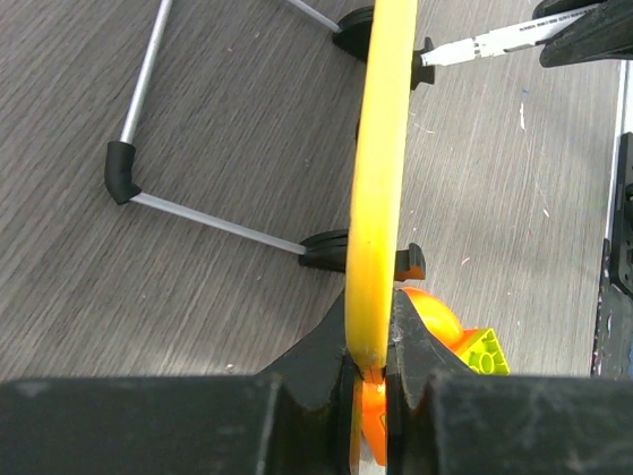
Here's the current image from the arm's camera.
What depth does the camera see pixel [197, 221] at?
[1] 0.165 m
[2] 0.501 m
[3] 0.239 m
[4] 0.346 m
3

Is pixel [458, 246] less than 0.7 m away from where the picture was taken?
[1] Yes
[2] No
1

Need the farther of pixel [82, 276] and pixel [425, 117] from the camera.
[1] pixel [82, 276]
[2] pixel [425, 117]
2

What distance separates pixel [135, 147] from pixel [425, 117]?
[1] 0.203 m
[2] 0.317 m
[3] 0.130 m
1

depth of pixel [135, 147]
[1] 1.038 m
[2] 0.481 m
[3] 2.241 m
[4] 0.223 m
4

